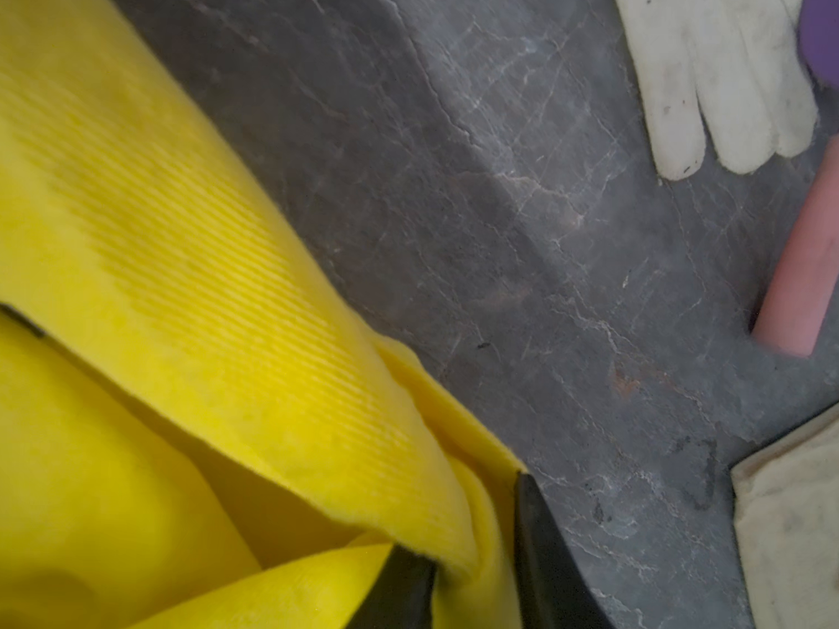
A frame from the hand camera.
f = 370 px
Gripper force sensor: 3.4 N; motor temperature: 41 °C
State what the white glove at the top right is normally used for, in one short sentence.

It is worn to protect a person's hand.

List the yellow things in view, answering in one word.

Fabric

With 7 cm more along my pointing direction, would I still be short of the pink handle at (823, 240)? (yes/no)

Yes

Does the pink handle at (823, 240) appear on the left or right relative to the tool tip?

Right

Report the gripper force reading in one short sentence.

The gripper force is 3.4 N.

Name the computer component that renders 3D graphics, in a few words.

The graphics processing unit (GPU)

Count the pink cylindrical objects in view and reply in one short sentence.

There is one pink cylindrical object.

